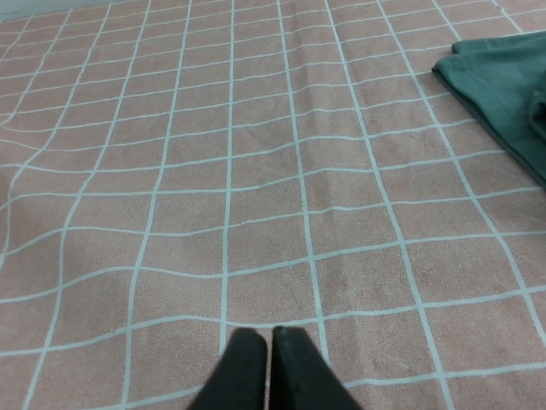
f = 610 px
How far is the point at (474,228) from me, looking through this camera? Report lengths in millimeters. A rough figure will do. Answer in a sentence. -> It's 326 mm away.
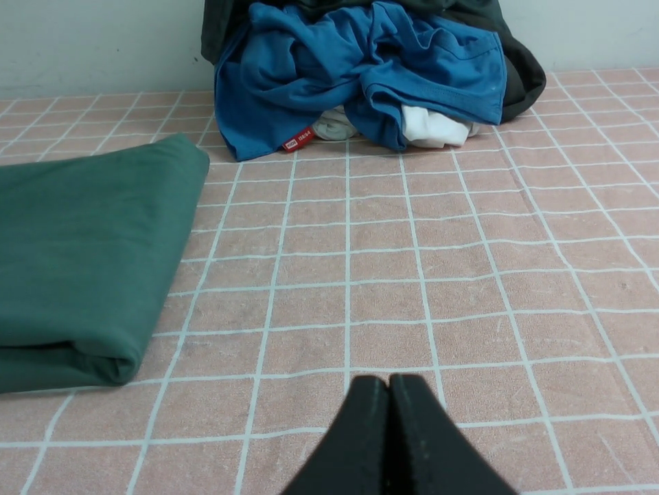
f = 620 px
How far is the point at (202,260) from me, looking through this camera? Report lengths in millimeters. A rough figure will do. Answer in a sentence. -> It's 438 mm away.
